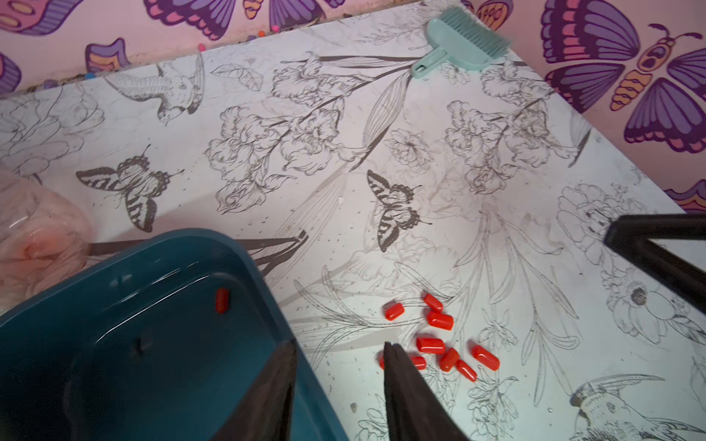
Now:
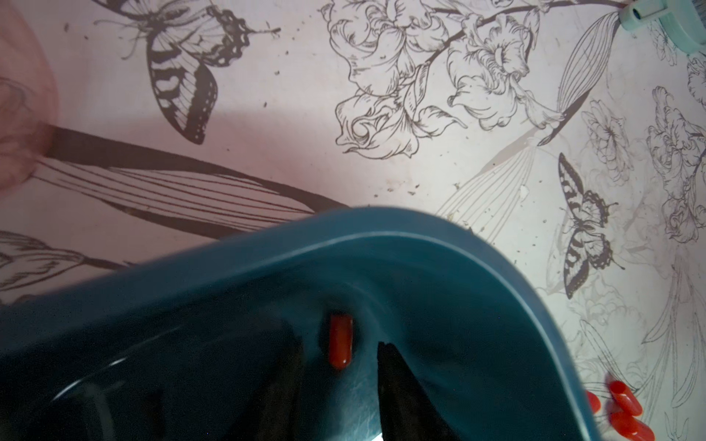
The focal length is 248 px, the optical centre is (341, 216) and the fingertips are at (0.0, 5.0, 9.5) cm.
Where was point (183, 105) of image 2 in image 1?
[142, 218]
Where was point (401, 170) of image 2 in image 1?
[256, 213]
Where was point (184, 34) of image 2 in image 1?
[140, 188]
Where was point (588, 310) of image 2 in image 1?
[401, 255]
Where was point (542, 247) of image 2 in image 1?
[359, 227]
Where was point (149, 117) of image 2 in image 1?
[128, 228]
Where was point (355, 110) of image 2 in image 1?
[226, 192]
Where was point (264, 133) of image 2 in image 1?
[180, 218]
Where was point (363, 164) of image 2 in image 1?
[233, 216]
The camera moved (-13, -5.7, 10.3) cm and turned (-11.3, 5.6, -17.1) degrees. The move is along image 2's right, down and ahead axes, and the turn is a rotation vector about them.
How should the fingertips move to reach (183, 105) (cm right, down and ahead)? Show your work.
Match in image 1: (142, 218)
Lens distortion: small
With the camera's turn undone = (142, 218) rotated by (11.3, -5.6, 17.1) degrees = (106, 96)
Disparity in x = 106 - 183 = -77 px
Pixels from centre = 106 - 341 = -235 px
Depth = (focal length × move right - pixels from centre × move ahead) / disparity = (248 × (-13) - (-235) × 10.3) / (-77) = (-3224 - (-2420.5)) / (-77) = -803.5 / (-77) = 10.4 cm
Right of the camera ≈ -6.6 cm
Down from the camera ≈ -4.4 cm
From the fingertips = (right, down, depth) - fingertips = (-6.6, -4.4, 10.4) - (0.0, 5.0, 9.5) = (-6.6, -9.4, 0.9) cm
Is that point where the fingertips would close? no
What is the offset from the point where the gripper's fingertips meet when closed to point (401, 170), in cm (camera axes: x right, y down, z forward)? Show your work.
Match in image 1: (256, 213)
Lens distortion: small
With the camera's turn undone = (256, 213) rotated by (11.3, -5.6, 17.1) degrees = (237, 132)
Disparity in x = 237 - 401 = -164 px
Pixels from centre = 237 - 341 = -104 px
Depth = (focal length × move right - pixels from centre × move ahead) / disparity = (248 × (-13) - (-104) × 10.3) / (-164) = (-3224 - (-1071.2)) / (-164) = -2152.8 / (-164) = 13.1 cm
Right of the camera = (x - centre x) × depth / focal length = (401 - 341) × 13.1 / 248 = 3.2 cm
Down from the camera = (y - centre y) × depth / focal length = (170 - 216) × 13.1 / 248 = -2.4 cm
From the fingertips = (right, down, depth) - fingertips = (3.2, -2.4, 13.1) - (0.0, 5.0, 9.5) = (3.2, -7.4, 3.6) cm
Is that point where the fingertips would close? no
